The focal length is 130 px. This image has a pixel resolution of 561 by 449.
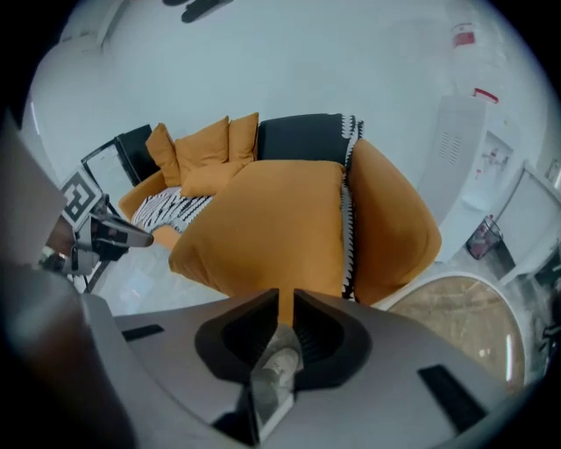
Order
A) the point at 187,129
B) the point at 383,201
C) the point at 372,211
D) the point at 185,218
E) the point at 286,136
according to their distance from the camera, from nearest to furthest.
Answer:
the point at 383,201 → the point at 372,211 → the point at 185,218 → the point at 286,136 → the point at 187,129

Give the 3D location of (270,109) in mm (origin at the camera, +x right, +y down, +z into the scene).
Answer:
(-66, -617, 576)

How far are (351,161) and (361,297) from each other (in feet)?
1.68

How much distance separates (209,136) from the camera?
0.58 m

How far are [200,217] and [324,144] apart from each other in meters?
0.59

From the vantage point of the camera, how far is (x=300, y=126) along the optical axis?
0.55 meters

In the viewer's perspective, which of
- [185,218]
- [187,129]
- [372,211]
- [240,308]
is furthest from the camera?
[187,129]

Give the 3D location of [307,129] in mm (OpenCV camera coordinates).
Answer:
(115, -450, 543)

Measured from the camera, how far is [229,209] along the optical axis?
27.8 cm

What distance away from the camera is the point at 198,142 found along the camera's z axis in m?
0.61

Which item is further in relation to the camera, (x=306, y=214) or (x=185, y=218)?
(x=185, y=218)

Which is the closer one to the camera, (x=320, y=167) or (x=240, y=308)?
(x=240, y=308)

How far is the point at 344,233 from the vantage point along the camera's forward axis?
1.094 ft

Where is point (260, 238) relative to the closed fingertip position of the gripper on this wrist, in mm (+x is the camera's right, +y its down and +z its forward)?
(-29, -31, 106)

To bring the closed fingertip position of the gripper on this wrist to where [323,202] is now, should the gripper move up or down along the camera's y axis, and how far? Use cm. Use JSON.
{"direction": "up", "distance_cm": 9.8}

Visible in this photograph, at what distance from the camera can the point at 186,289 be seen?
2.131ft

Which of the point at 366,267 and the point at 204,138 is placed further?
the point at 204,138

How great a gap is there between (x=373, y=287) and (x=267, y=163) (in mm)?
471

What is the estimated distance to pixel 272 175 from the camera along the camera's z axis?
366 mm

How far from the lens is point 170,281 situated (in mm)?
693

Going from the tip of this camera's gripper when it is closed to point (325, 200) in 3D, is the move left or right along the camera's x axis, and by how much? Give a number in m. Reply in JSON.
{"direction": "right", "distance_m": 0.093}

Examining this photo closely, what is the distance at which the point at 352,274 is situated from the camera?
10.72 inches

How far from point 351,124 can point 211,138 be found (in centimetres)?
69.5

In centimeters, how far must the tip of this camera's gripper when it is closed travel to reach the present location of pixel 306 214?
15.4

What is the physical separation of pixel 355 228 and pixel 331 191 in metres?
0.14

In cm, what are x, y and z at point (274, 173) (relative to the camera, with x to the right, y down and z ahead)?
(-2.3, -15.2, 37.6)

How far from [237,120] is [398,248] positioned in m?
0.79
